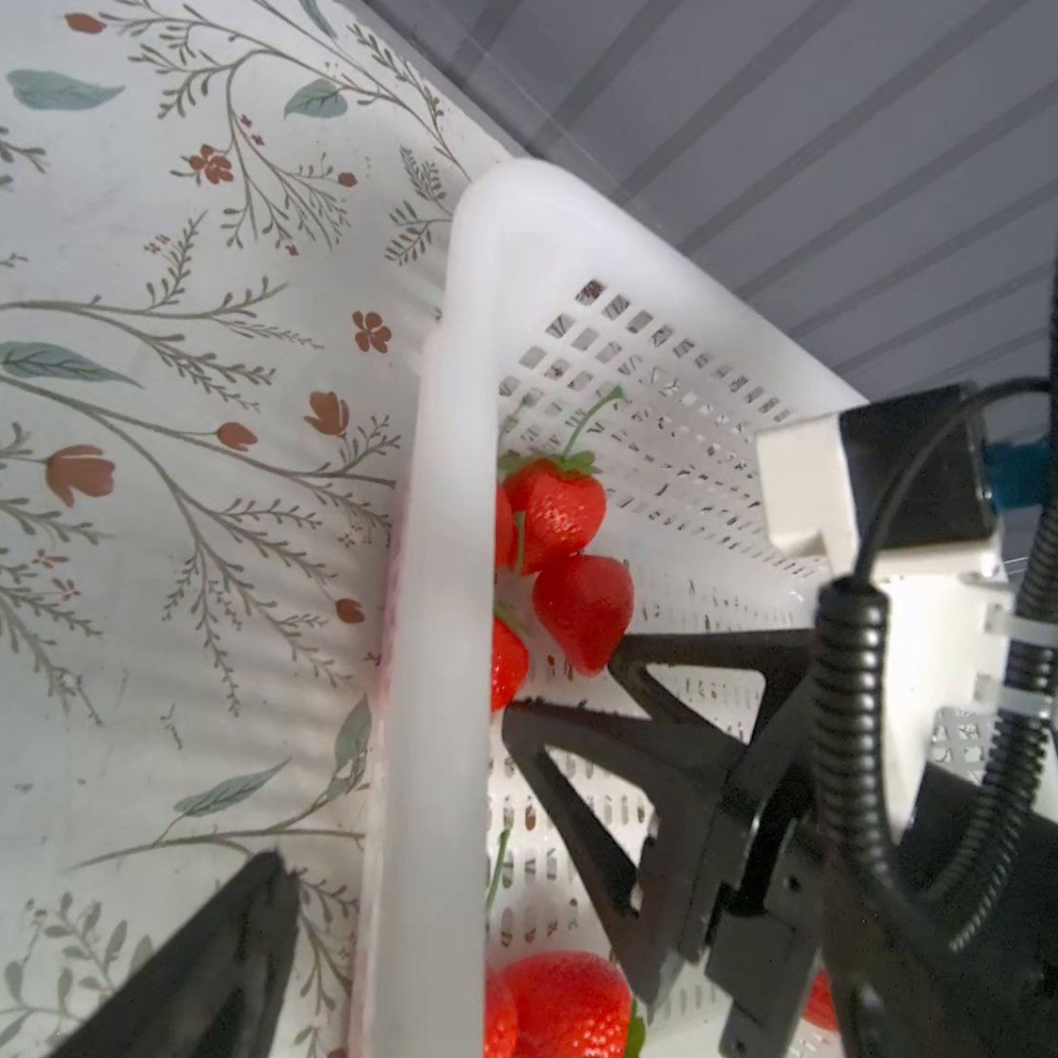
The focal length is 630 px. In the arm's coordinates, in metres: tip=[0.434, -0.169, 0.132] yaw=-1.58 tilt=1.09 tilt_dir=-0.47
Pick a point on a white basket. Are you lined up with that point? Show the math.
White basket: pixel (580, 310)
Where the gripper would land if lowered vertically: (280, 869)
Gap right in the picture ≈ 0.038 m
Gap up in the picture ≈ 0.150 m
Picture right, in the arm's axes = (cos(yaw), sin(yaw)) = (cos(-1.58), sin(-1.58)) = (-0.009, -1.000)
Picture up, in the arm's axes = (-sin(yaw), cos(yaw)) = (1.000, -0.009)
Move = gap right × picture right + gap up × picture up = 0.038 × (-0.009, -1.000) + 0.150 × (1.000, -0.009) = (0.150, -0.039) m
Goal = tip + move = (0.434, -0.169) + (0.150, -0.039) = (0.584, -0.208) m
Length of the move = √(0.150² + (-0.039)²) = 0.155 m
Lined up (within 0.02 m)? 0.155 ≥ 0.02, so no
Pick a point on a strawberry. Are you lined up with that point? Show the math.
Strawberry: pixel (592, 635)
Where the gripper would land if lowered vertically: (280, 869)
Gap right in the picture ≈ 0.088 m
Gap up in the picture ≈ 0.072 m
Picture right, in the arm's axes = (cos(yaw), sin(yaw)) = (cos(-1.58), sin(-1.58)) = (-0.009, -1.000)
Picture up, in the arm's axes = (-sin(yaw), cos(yaw)) = (1.000, -0.009)
Move = gap right × picture right + gap up × picture up = 0.088 × (-0.009, -1.000) + 0.072 × (1.000, -0.009) = (0.071, -0.089) m
Goal = tip + move = (0.434, -0.169) + (0.071, -0.089) = (0.505, -0.258) m
Length of the move = √(0.071² + (-0.089)²) = 0.114 m
Lined up (within 0.02 m)? 0.114 ≥ 0.02, so no
